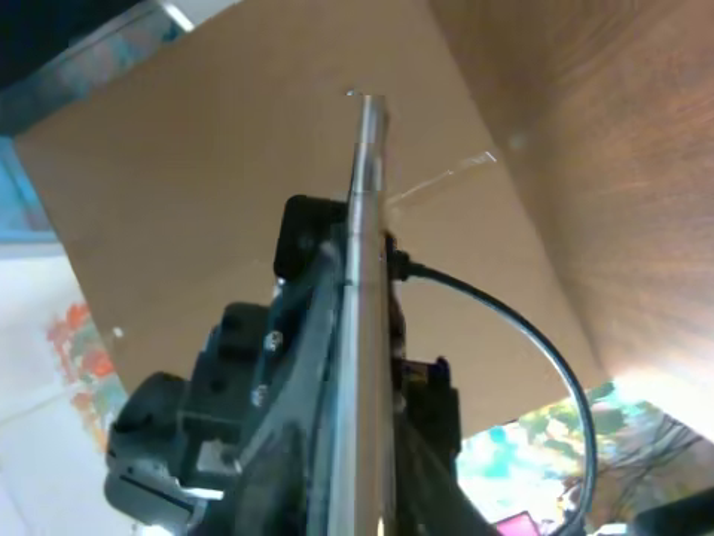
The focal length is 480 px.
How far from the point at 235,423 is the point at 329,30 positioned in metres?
0.75

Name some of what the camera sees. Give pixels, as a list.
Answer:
- phone (366, 268)

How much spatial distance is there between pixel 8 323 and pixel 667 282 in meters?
2.30

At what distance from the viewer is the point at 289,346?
0.17 metres

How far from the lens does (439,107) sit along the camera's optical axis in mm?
773

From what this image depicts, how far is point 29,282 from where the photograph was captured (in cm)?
203.3

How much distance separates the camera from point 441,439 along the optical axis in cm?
19.3

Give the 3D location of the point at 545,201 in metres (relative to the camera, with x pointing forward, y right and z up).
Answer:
(0.655, 0.254, 0.089)

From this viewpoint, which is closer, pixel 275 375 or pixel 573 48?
pixel 275 375

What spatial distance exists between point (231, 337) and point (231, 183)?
67.4cm

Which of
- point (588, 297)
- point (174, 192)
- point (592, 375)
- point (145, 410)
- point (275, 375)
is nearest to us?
point (275, 375)

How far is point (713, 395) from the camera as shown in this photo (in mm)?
453

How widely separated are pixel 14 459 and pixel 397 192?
2026 millimetres

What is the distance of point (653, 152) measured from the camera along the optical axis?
14.27 inches

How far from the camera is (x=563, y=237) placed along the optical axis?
65.3cm

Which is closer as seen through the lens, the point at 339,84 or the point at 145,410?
the point at 145,410

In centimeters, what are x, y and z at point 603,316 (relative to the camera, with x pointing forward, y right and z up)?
(64.2, 32.6, -6.4)

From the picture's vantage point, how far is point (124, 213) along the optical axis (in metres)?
0.85
